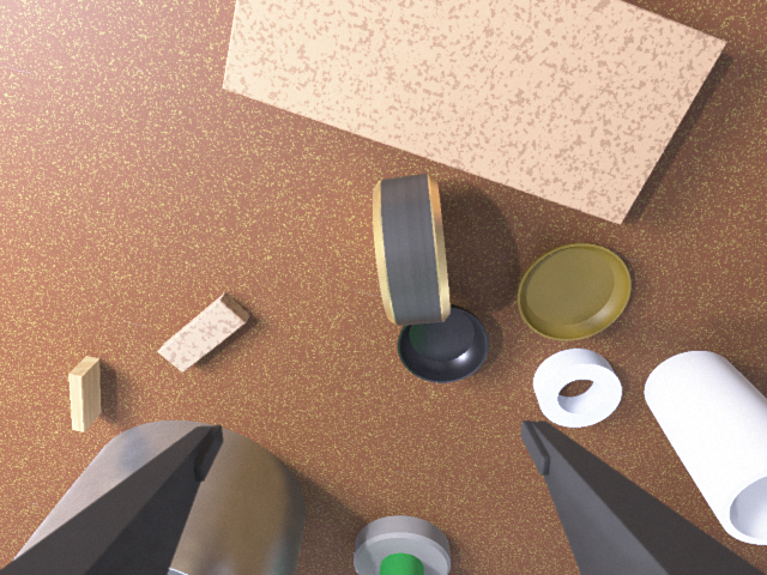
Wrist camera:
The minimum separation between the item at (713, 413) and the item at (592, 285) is 62 millimeters.
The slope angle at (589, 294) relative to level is 0 deg.
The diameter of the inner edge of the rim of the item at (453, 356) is 60 millimeters.
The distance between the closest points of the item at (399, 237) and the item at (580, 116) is 7 millimeters.
